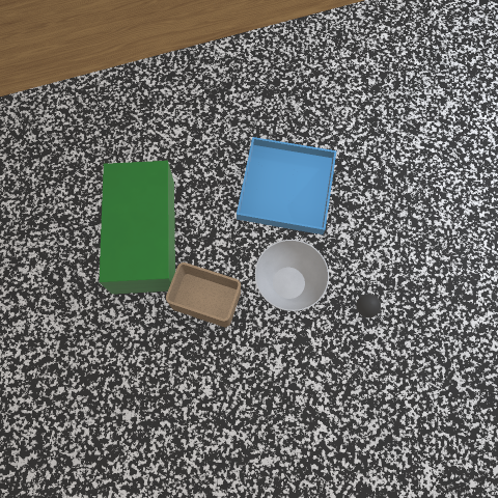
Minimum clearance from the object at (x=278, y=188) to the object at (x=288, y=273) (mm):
46
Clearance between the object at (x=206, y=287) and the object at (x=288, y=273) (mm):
25
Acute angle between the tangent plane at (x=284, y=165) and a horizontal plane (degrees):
0
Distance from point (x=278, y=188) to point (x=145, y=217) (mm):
254
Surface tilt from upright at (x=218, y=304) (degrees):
90
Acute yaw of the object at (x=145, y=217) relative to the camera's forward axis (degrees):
6
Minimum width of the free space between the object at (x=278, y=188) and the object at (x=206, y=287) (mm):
120
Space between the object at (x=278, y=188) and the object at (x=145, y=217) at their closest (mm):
111
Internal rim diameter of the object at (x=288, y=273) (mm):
116
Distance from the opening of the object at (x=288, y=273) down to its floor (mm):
55
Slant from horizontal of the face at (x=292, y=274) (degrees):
1
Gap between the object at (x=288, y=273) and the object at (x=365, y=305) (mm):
63
